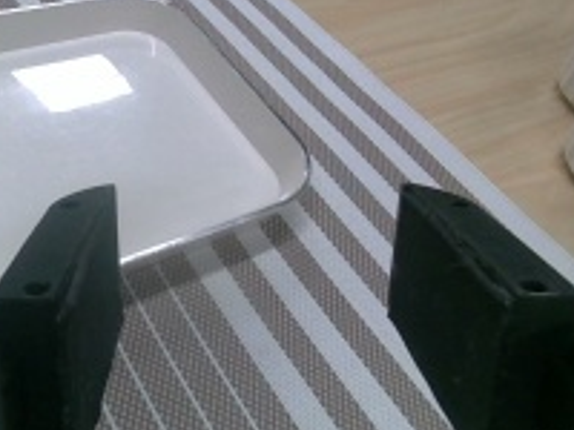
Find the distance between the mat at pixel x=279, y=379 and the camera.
207 millimeters
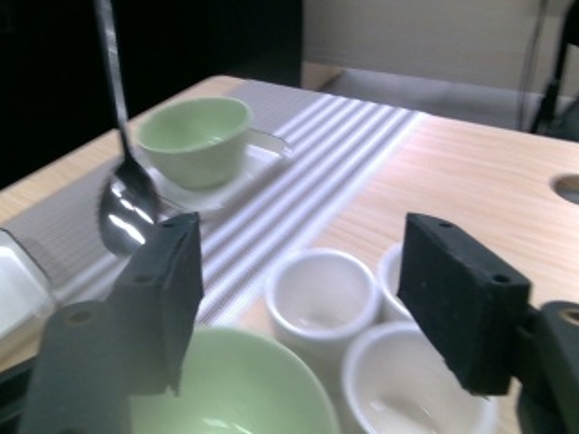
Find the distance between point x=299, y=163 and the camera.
446 millimeters
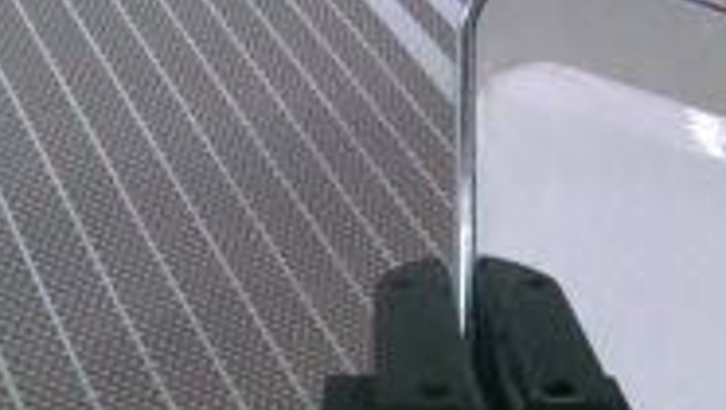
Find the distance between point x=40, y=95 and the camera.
213 millimeters
